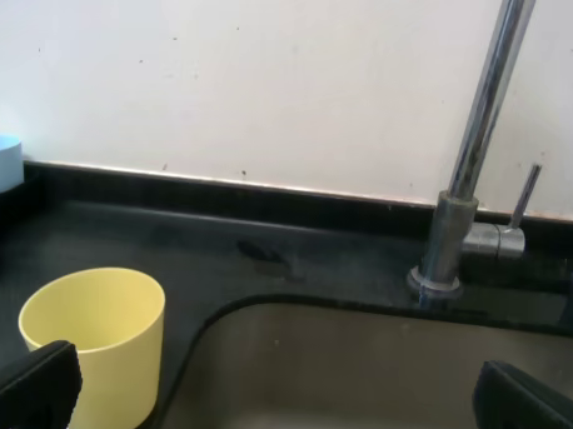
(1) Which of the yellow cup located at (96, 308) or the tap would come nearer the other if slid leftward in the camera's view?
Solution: the tap
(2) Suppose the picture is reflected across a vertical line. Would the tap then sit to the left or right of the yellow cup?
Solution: left
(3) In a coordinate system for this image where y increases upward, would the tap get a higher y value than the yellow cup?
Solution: yes
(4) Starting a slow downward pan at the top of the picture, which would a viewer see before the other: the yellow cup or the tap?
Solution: the tap
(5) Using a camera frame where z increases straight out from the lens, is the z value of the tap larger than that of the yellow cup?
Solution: yes
